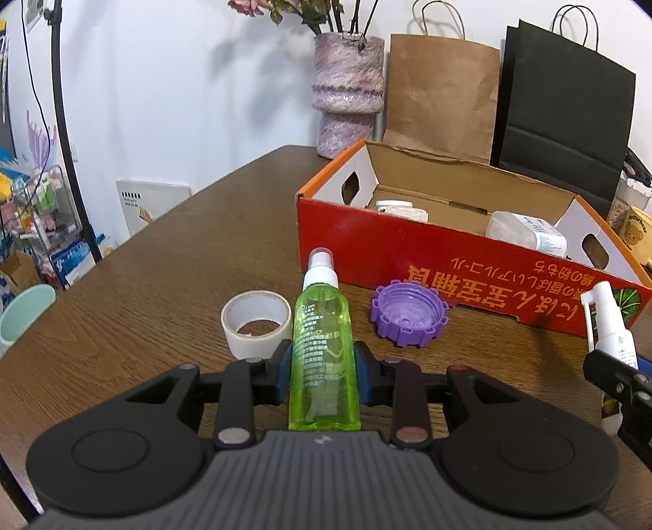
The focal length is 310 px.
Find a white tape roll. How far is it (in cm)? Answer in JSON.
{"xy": [252, 306], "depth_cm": 20.1}
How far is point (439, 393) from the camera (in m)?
0.092
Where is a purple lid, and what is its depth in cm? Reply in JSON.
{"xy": [408, 313], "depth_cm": 20.6}
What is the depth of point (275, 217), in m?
0.342
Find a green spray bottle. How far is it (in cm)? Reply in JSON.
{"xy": [322, 383], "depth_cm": 12.1}
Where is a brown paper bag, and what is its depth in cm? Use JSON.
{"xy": [442, 83], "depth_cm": 42.8}
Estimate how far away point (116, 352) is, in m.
0.179
